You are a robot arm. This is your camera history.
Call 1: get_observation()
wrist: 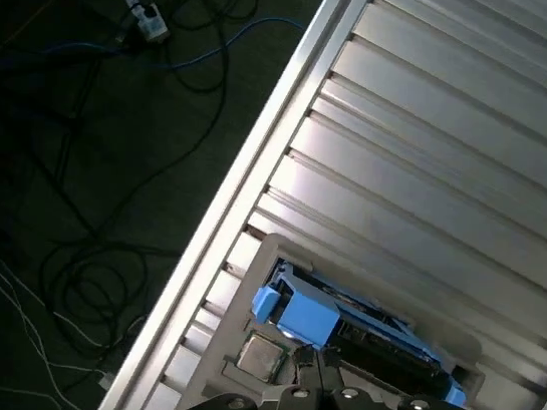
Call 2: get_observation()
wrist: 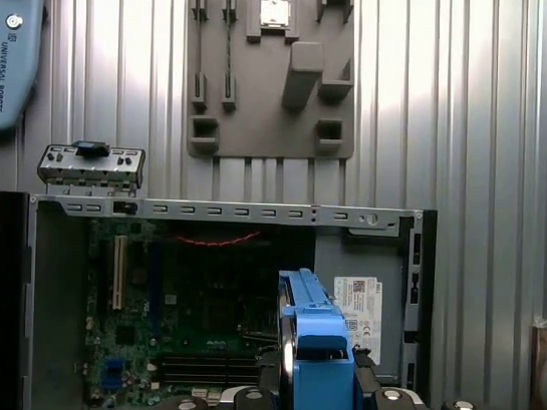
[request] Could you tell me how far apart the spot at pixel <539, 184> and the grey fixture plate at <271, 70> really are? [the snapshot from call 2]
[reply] 14.9 inches
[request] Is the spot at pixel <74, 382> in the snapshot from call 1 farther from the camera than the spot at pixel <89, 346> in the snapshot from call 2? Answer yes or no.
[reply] yes
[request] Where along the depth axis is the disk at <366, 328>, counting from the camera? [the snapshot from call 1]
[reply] 8.2 inches
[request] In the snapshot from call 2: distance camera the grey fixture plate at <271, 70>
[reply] 19.5 inches
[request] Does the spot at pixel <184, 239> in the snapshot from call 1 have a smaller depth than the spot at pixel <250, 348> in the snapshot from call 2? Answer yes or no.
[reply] no
